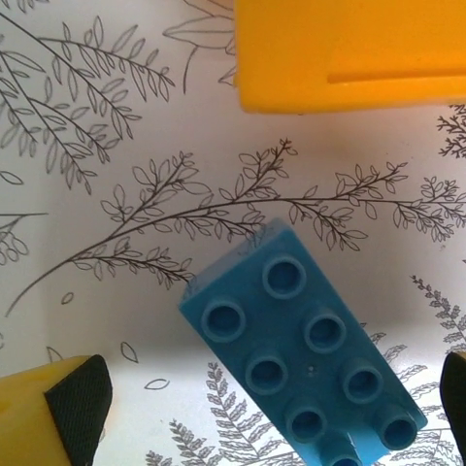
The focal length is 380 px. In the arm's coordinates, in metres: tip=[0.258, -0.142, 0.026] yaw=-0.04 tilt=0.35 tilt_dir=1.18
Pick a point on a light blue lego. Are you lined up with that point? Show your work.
Light blue lego: at (303, 350)
Where the gripper would land: (274, 371)
Offset right in the image ~ 0.007 m
Offset up in the image ~ 0.007 m
Image right, in the arm's axes = (cos(yaw), sin(yaw)) = (cos(-0.04), sin(-0.04)) = (0.999, -0.040)
Image up, in the arm's axes = (-sin(yaw), cos(yaw)) = (0.040, 0.999)
Move = offset right * image right + offset up * image up = 0.007 * (0.999, -0.040) + 0.007 * (0.040, 0.999) = (0.007, 0.007) m
New position = tip + move = (0.258, -0.142) + (0.007, 0.007) = (0.265, -0.135) m
Length of the move = sqrt(0.007**2 + 0.007**2) = 0.010 m
Lined up (within 0.02 m)? 0.010 < 0.02, so yes
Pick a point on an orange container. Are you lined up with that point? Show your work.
Orange container: at (400, 49)
Where the gripper would land: (274, 371)
Offset right in the image ~ 0.020 m
Offset up in the image ~ 0.069 m
Image right, in the arm's axes = (cos(yaw), sin(yaw)) = (cos(-0.04), sin(-0.04)) = (0.999, -0.040)
Image up, in the arm's axes = (-sin(yaw), cos(yaw)) = (0.040, 0.999)
Move = offset right * image right + offset up * image up = 0.020 * (0.999, -0.040) + 0.069 * (0.040, 0.999) = (0.023, 0.068) m
New position = tip + move = (0.258, -0.142) + (0.023, 0.068) = (0.281, -0.074) m
Length of the move = sqrt(0.023**2 + 0.068**2) = 0.072 m
Lined up (within 0.02 m)? 0.072 >= 0.02, so no
